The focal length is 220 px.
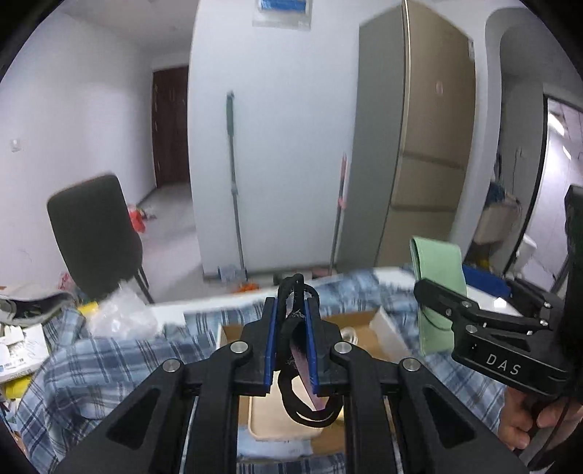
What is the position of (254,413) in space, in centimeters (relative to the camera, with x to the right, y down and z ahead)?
(-3.8, 17.3, 18.2)

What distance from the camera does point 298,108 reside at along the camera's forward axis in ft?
3.49

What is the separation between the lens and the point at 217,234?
134.3 cm

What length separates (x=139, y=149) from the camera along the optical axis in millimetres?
2538

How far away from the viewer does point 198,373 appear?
64mm

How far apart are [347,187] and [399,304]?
114.3cm

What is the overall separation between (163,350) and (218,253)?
123.0cm

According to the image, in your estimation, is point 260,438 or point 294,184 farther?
point 294,184

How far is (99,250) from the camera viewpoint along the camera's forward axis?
0.67 metres

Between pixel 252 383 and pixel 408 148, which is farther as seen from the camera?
pixel 408 148

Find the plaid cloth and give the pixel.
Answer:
(91, 368)

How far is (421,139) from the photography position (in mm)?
779

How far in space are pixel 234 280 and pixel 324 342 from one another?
150.3cm

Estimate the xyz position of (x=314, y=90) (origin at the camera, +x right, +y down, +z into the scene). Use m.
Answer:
(0.129, -0.866, 1.022)

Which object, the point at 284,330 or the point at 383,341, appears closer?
the point at 284,330

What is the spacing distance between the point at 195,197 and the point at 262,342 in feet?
4.19

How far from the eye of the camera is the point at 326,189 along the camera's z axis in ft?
4.40

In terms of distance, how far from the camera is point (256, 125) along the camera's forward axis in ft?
3.51
